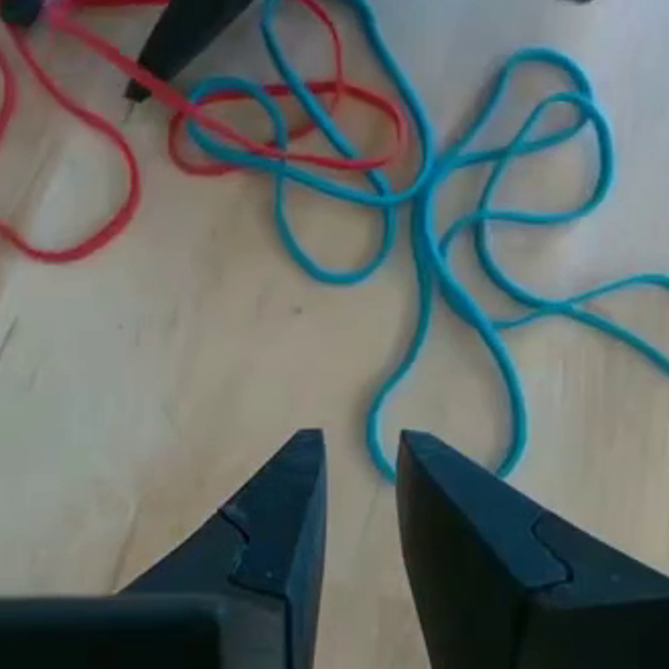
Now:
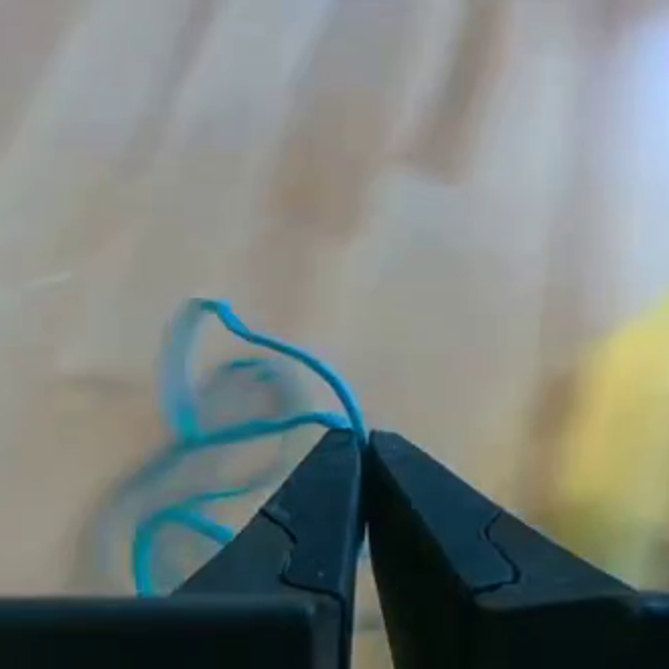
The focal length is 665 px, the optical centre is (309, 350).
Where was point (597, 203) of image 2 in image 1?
out of view
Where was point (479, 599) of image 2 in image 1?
on the gripper
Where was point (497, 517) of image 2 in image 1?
on the gripper
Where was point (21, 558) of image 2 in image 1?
[285, 278]
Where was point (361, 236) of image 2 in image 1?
out of view
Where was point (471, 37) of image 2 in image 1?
out of view
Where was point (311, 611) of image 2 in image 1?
on the gripper
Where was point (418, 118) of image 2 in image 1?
out of view
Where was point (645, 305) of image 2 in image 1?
out of view
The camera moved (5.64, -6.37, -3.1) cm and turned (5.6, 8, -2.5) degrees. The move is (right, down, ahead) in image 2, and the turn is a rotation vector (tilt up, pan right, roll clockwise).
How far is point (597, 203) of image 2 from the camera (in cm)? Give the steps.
In image 1: out of view, so can't triangulate
Depth by eye ≈ 31.8 cm
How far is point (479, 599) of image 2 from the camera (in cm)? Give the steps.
In image 1: it moves with the camera, so can't triangulate
Depth by eye ≈ 6.0 cm
